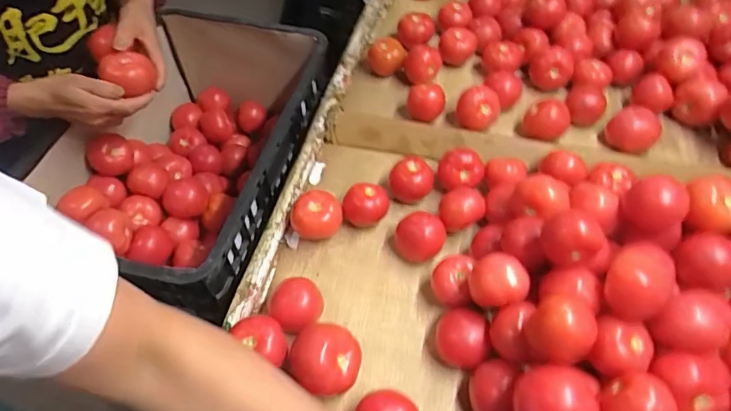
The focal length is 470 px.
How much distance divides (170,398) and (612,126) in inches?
27.22

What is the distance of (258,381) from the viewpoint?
36.0 cm

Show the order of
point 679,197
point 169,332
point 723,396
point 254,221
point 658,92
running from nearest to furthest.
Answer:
point 169,332
point 723,396
point 679,197
point 254,221
point 658,92

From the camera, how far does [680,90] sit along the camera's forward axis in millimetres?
759

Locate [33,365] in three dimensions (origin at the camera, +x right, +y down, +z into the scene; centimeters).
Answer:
(-18.2, 8.8, 25.7)

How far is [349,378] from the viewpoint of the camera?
0.507 meters

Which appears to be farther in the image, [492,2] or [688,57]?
[492,2]

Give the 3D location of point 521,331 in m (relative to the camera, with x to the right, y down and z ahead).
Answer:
(0.163, 0.132, 0.490)

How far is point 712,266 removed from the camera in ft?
1.728

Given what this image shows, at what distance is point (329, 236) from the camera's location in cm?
63.2

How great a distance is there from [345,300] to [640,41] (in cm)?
65.0

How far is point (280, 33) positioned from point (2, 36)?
39.1 cm

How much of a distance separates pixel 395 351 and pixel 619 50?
2.092 feet

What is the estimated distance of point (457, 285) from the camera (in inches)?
22.04

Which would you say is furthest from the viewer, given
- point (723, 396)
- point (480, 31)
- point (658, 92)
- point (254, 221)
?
point (480, 31)

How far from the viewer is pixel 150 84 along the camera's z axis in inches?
25.36

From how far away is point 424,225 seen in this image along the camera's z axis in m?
0.606

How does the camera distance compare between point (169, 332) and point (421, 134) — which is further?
point (421, 134)

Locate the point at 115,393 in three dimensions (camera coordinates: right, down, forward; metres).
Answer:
(-0.169, 0.127, 0.317)

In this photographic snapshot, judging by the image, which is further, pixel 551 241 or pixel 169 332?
pixel 551 241

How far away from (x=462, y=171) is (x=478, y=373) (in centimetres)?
27.7

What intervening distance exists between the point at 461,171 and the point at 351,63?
13.18 inches

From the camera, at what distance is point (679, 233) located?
0.541 m
